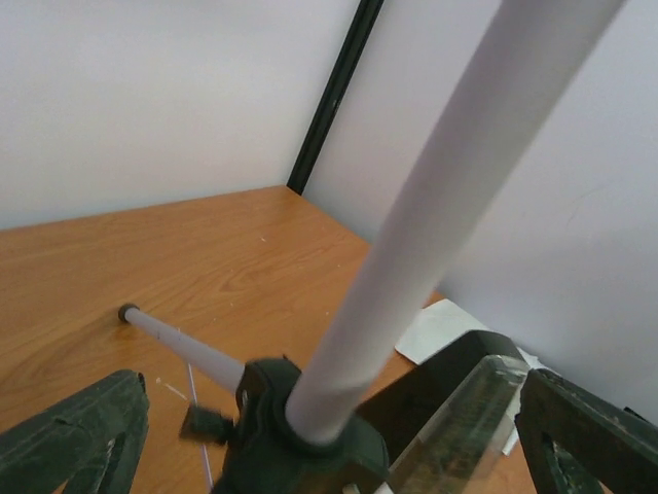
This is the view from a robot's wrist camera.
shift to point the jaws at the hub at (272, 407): Left by 0.7in, then down by 1.1in
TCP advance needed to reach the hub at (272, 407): 0.9in
